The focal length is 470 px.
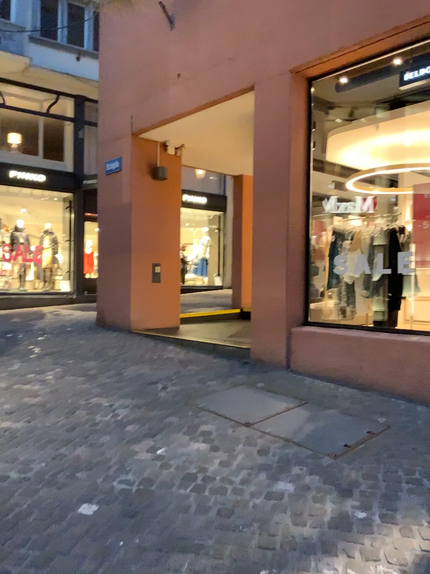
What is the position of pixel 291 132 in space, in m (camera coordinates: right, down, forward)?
(0.78, -1.50, 4.82)

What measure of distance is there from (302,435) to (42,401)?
212 cm

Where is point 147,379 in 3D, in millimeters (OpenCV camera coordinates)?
(-627, 927, 4488)

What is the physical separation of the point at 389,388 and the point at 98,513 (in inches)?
106

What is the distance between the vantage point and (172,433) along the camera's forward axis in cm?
323

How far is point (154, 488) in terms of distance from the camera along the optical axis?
2486 mm

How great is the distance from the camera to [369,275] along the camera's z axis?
15.6ft

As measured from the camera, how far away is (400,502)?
2326 mm

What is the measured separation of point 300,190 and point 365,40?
144 cm

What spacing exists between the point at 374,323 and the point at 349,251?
769 mm

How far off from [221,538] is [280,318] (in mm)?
2958

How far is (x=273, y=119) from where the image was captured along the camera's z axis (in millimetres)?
4980

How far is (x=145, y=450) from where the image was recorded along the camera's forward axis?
296 cm

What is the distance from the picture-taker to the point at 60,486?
8.32ft

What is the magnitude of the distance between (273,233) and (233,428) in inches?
87.9

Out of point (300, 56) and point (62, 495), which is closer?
point (62, 495)

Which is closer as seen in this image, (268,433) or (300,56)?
(268,433)

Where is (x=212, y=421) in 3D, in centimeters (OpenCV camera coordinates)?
(-1, 102, 344)

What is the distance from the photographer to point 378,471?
2.65 metres

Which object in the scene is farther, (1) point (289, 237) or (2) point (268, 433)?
(1) point (289, 237)

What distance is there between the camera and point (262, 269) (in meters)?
4.94

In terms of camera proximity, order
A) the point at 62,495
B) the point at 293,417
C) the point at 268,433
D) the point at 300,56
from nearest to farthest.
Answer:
the point at 62,495 → the point at 268,433 → the point at 293,417 → the point at 300,56

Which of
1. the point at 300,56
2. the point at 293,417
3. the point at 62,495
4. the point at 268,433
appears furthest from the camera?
the point at 300,56
